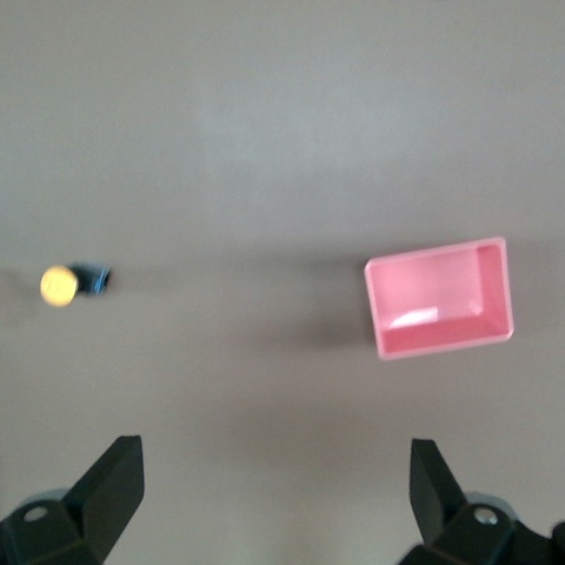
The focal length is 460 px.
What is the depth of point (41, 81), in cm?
51.7
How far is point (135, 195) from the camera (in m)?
0.54
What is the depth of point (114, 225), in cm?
54.7
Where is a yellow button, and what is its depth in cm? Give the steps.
Location: (58, 287)
Edge pixels: (49, 304), (66, 269)
Apparent size = sqrt((66 - 49)**2 + (304 - 269)**2) = 39 px
True size ~ 4.3 cm
Depth = focal length * true size / apparent size = 460 * 4.3 / 39 = 50.7 cm
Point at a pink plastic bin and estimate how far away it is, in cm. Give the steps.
Location: (440, 299)
Edge pixels: (372, 310), (509, 287)
Apparent size = sqrt((509 - 372)**2 + (310 - 287)**2) = 139 px
True size ~ 15.6 cm
Depth = focal length * true size / apparent size = 460 * 15.6 / 139 = 51.6 cm
